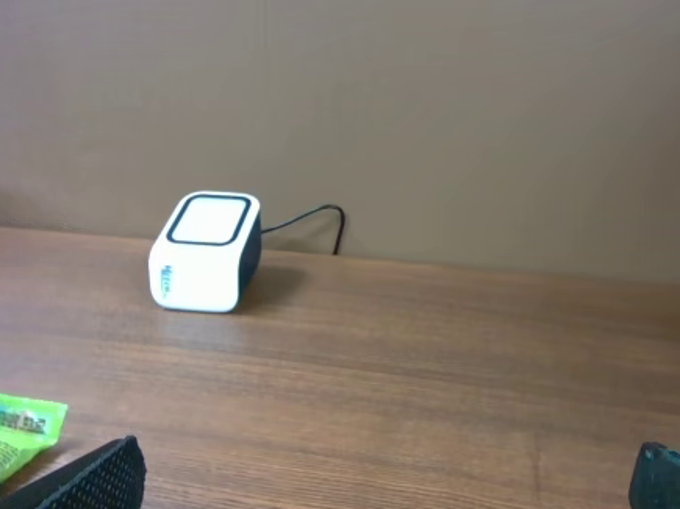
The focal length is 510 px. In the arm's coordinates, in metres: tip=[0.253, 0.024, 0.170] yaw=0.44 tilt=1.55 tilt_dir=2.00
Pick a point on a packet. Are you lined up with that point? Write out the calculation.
Packet: at (2, 427)
Going straight down, the gripper lands: below the image
Error right in the image ≈ -0.239 m
Error up in the image ≈ 0.177 m
Image right, in the arm's axes = (cos(yaw), sin(yaw)) = (cos(0.44), sin(0.44)) = (0.905, 0.426)
Image up, in the arm's axes = (-sin(yaw), cos(yaw)) = (-0.426, 0.905)
Move = error right × image right + error up × image up = -0.239 × (0.905, 0.426) + 0.177 × (-0.426, 0.905) = (-0.292, 0.058) m
Target = tip + move = (0.253, 0.024) + (-0.292, 0.058) = (-0.039, 0.082) m
Distance to move = √((-0.292)² + 0.058²) = 0.298 m
Lined up (within 0.02 m)? 0.298 ≥ 0.02, so no
